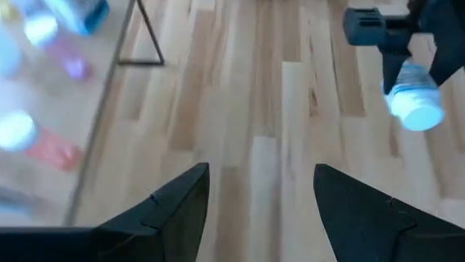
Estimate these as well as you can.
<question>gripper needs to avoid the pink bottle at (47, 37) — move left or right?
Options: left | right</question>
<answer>right</answer>
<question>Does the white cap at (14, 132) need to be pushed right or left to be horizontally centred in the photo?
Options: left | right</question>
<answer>right</answer>
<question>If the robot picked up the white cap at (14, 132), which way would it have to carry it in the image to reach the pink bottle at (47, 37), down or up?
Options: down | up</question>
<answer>up</answer>
